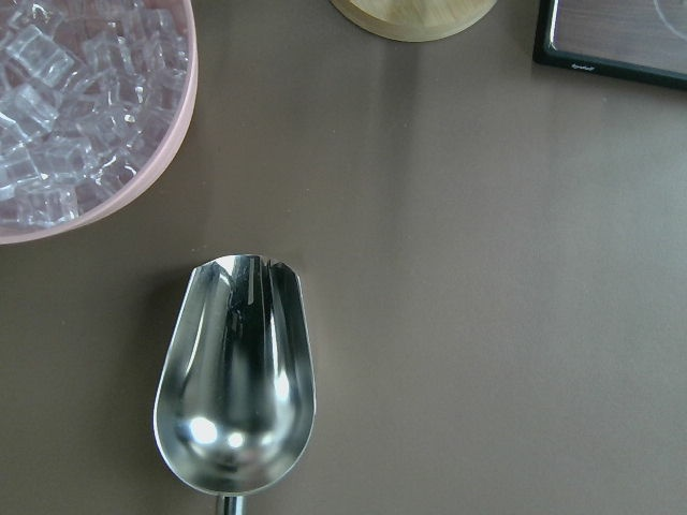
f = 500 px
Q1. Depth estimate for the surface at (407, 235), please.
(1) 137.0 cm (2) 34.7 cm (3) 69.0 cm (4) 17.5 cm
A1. 2

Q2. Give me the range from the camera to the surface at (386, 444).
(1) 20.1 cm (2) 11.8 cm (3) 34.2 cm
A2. 3

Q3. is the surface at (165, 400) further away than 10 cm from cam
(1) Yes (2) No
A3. 1

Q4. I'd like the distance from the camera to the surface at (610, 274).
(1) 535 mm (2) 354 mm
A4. 2

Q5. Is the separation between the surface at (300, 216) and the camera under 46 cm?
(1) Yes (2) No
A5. 1

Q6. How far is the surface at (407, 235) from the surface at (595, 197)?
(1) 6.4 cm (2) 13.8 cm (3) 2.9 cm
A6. 2

